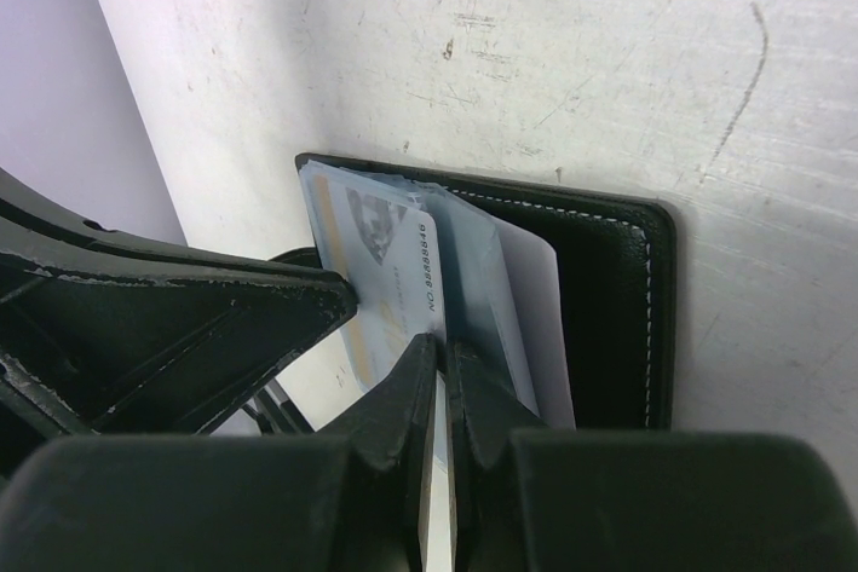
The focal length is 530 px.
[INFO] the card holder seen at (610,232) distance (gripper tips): 70 millimetres.
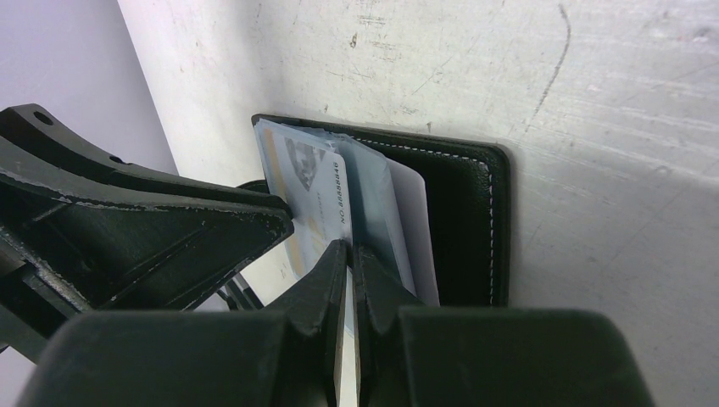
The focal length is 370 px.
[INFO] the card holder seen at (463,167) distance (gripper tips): 69 millimetres.
